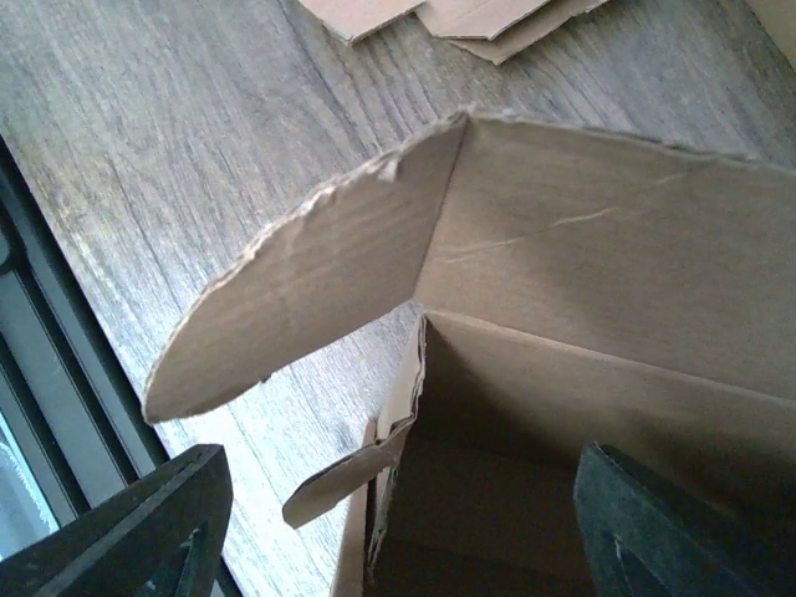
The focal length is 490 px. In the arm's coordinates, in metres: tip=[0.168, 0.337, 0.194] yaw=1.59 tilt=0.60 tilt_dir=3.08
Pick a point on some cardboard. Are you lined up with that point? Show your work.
Cardboard: at (493, 30)
Spot straight below the gripper: (384, 412)
Error right in the picture ≈ 0.054 m
Error up in the picture ≈ 0.201 m
Picture right, in the arm's axes = (cos(yaw), sin(yaw)) = (cos(1.59), sin(1.59)) = (-0.019, 1.000)
Picture up, in the arm's axes = (-sin(yaw), cos(yaw)) = (-1.000, -0.019)
Move = error right × picture right + error up × picture up = 0.054 × (-0.019, 1.000) + 0.201 × (-1.000, -0.019) = (-0.202, 0.050) m
Target = tip + move = (0.168, 0.337) + (-0.202, 0.050) = (-0.034, 0.387) m
Distance to move = √((-0.202)² + 0.050²) = 0.208 m
Lined up (within 0.02 m)? 0.208 ≥ 0.02, so no
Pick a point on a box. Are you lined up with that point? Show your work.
Box: at (603, 276)
Spot straight below the gripper: (384, 412)
Error right in the picture ≈ 0.032 m
Error up in the picture ≈ 0.034 m
Picture right, in the arm's axes = (cos(yaw), sin(yaw)) = (cos(1.59), sin(1.59)) = (-0.019, 1.000)
Picture up, in the arm's axes = (-sin(yaw), cos(yaw)) = (-1.000, -0.019)
Move = error right × picture right + error up × picture up = 0.032 × (-0.019, 1.000) + 0.034 × (-1.000, -0.019) = (-0.035, 0.031) m
Target = tip + move = (0.168, 0.337) + (-0.035, 0.031) = (0.133, 0.368) m
Distance to move = √((-0.035)² + 0.031²) = 0.047 m
Lined up (within 0.02 m)? 0.047 ≥ 0.02, so no
